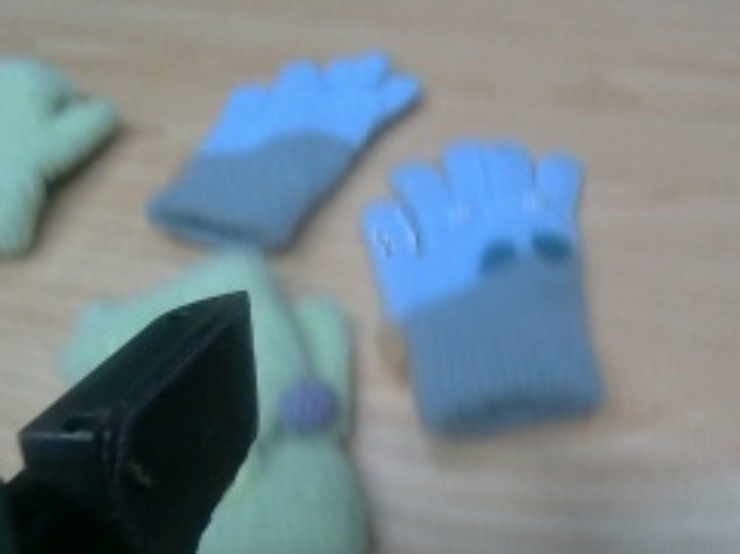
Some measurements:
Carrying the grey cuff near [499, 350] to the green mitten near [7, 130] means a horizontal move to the left in the frame.
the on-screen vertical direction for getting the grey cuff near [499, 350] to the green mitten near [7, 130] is up
